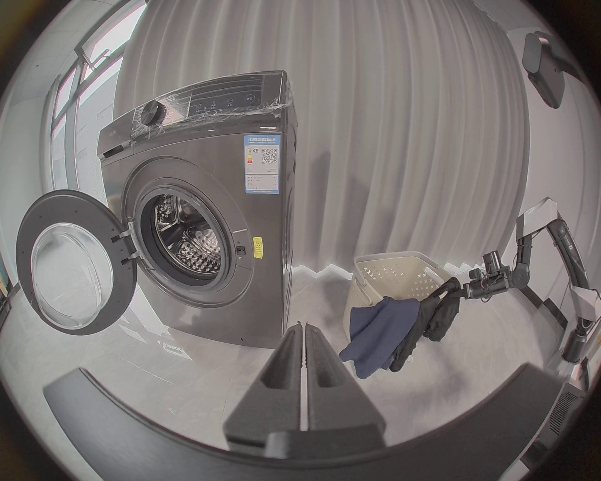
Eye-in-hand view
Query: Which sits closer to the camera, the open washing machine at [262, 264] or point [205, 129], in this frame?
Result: Point [205, 129]
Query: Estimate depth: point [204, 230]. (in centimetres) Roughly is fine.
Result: About 68 cm
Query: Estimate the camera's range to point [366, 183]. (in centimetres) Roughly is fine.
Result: About 81 cm
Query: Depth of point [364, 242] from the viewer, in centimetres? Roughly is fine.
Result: About 94 cm
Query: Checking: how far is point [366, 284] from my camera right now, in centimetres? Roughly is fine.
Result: About 46 cm
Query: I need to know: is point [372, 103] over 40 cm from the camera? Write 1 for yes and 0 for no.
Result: 1
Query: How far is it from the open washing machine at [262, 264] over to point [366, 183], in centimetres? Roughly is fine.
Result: About 71 cm
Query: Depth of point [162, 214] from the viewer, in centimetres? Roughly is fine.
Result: About 55 cm
